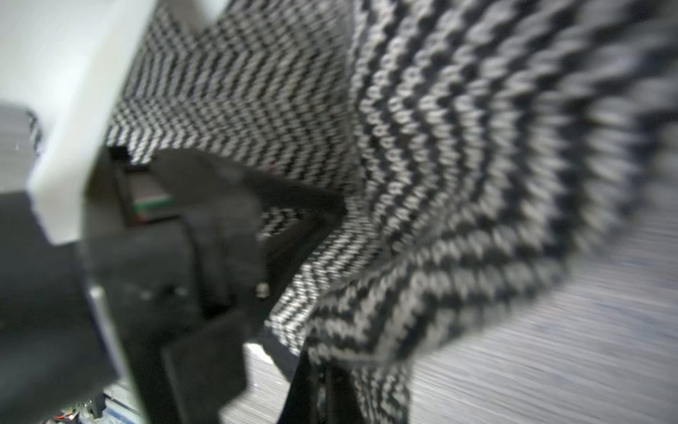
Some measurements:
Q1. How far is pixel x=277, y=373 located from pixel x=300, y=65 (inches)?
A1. 8.3

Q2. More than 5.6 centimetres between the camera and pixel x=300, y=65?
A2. Yep.

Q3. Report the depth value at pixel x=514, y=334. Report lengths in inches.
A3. 5.1

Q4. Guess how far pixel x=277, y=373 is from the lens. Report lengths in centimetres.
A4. 19.8

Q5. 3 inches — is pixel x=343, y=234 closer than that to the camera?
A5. Nope.

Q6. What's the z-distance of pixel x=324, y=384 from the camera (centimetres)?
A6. 6.9

